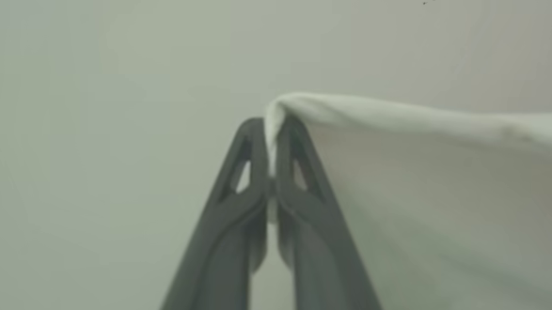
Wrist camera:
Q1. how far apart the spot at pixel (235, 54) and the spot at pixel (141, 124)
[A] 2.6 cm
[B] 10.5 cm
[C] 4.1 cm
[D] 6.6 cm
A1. B

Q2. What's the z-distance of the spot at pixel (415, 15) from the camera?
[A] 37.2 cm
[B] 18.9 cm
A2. A

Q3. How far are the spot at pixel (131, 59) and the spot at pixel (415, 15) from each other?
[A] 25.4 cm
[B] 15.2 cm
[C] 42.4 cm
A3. A

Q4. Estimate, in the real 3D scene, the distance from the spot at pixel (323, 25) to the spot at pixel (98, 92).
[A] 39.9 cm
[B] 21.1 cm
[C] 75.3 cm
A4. B

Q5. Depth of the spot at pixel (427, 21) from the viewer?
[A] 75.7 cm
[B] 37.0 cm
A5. B

